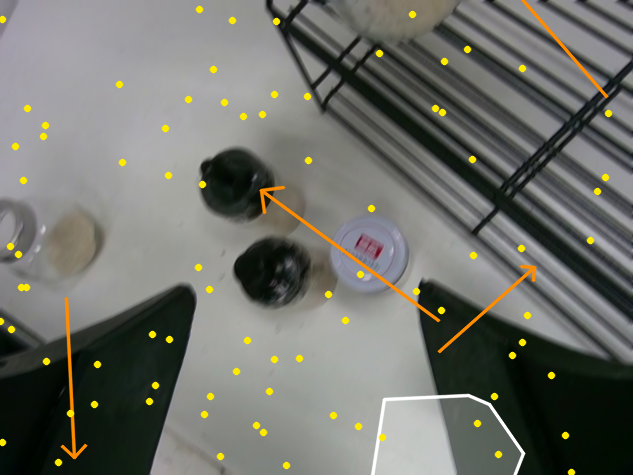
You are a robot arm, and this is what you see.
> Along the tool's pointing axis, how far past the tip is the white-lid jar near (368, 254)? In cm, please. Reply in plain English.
10.9 cm in the pointing direction.
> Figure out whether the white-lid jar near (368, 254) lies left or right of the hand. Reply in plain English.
Going by the photo, right.
